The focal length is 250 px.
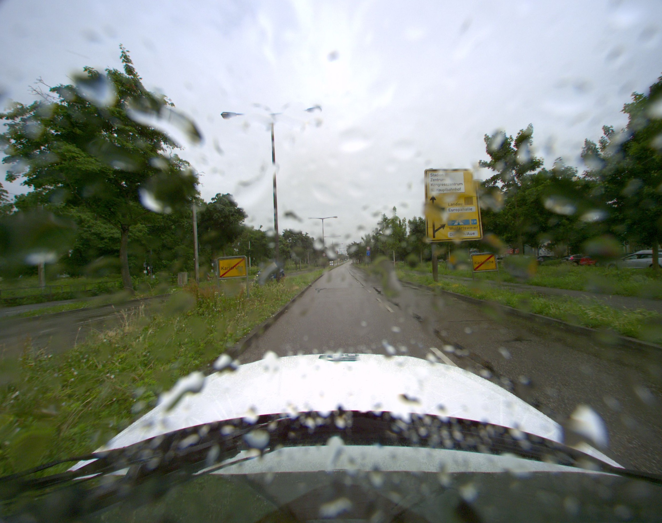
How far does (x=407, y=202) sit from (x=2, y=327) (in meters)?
18.1

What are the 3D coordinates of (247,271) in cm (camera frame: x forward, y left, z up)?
(859, 305, -40)

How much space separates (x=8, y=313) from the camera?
34.9 ft

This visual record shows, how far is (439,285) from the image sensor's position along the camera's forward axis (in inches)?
504

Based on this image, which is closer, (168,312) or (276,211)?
(168,312)

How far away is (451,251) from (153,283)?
2366cm

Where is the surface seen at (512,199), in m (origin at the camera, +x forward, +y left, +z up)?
(15.61, -11.16, 3.77)

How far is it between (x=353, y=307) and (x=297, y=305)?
6.95 ft

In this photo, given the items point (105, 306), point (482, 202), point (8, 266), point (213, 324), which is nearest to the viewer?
point (213, 324)

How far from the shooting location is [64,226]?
1283 inches

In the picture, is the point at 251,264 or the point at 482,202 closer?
the point at 251,264

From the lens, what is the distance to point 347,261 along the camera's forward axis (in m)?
47.1

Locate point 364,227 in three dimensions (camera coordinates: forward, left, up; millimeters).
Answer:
(46572, -5393, 6059)

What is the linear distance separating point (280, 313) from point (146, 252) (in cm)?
3664

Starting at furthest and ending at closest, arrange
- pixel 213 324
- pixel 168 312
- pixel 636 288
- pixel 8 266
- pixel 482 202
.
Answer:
1. pixel 8 266
2. pixel 482 202
3. pixel 636 288
4. pixel 168 312
5. pixel 213 324

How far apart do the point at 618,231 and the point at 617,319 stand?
17.0 meters

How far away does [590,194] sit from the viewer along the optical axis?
15.2 metres

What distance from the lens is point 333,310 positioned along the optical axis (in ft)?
26.0

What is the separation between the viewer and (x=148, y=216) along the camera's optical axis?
16.4 m

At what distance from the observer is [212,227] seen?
85.7ft

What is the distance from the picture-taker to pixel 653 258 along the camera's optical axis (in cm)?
1478

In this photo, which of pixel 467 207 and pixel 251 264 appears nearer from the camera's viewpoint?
pixel 251 264

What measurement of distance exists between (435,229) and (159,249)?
39841 millimetres
